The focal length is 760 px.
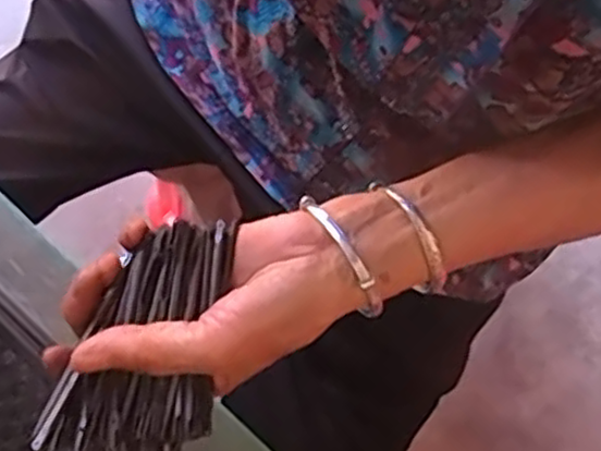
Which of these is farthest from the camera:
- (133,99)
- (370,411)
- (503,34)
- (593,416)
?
(593,416)

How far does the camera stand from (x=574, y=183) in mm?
369

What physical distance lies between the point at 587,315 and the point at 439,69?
0.88 meters

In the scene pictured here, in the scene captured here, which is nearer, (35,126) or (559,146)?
(559,146)

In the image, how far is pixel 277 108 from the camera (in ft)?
1.58

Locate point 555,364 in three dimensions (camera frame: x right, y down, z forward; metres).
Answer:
(0.371, 0.201, 1.113)

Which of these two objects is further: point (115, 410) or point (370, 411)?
point (370, 411)

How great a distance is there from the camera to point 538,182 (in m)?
0.37

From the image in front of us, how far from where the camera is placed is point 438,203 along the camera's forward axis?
1.196ft

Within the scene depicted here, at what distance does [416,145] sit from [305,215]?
0.11 metres

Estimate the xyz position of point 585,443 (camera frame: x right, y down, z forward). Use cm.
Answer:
(40.5, 31.0, 109.3)

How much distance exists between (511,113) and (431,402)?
26.7cm

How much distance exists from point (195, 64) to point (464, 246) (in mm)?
278

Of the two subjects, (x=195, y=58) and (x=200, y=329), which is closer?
(x=200, y=329)

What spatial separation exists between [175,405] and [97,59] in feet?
1.12

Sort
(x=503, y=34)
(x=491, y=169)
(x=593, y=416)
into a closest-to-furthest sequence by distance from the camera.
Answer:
(x=503, y=34) < (x=491, y=169) < (x=593, y=416)

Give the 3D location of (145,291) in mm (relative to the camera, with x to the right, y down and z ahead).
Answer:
(-71, 30, 347)

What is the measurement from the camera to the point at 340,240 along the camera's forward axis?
35.0 cm

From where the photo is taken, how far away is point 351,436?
1.733 feet

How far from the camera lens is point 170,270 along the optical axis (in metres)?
0.35

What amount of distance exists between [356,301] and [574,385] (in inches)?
34.31

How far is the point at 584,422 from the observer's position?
3.610 feet

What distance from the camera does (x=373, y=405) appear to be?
535mm
